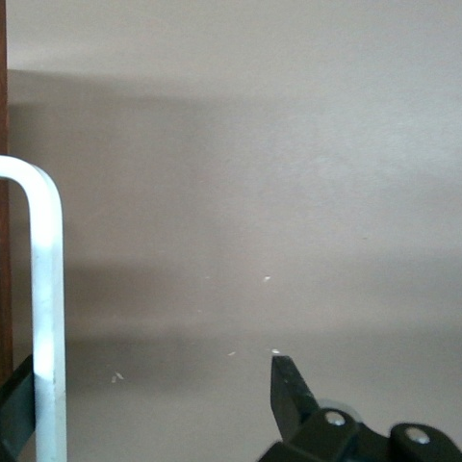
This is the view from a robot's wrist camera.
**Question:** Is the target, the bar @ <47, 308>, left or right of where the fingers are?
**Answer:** left

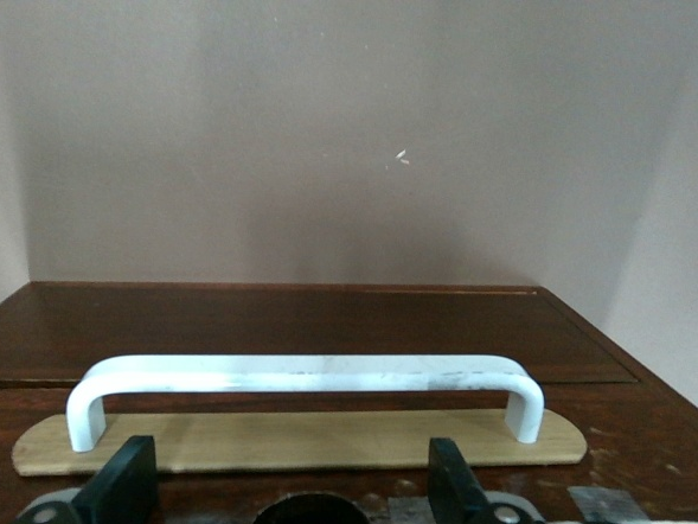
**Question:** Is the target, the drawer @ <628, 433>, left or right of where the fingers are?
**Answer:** right

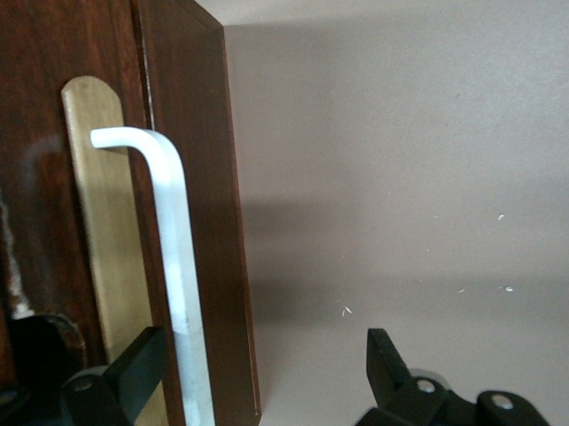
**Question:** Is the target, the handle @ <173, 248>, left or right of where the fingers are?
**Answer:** left

